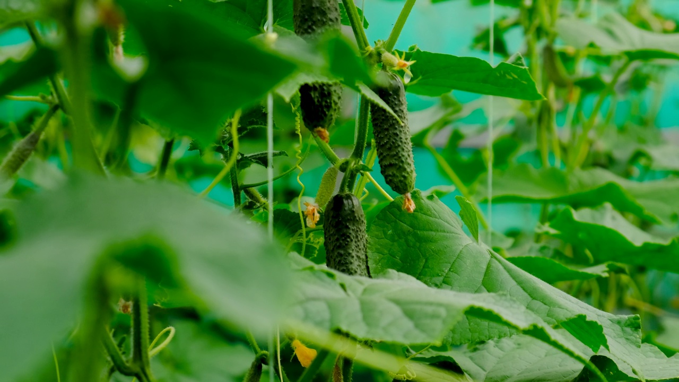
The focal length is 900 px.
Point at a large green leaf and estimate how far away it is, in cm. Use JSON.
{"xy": [406, 309], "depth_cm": 55.8}
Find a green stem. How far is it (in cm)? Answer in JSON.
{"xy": [77, 91], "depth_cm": 47.5}
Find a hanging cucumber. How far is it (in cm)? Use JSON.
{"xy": [394, 138], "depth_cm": 70.0}
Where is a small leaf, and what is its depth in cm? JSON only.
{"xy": [468, 76], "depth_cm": 78.3}
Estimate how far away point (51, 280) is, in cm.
41.6
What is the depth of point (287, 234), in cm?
80.0
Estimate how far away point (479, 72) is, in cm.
77.1
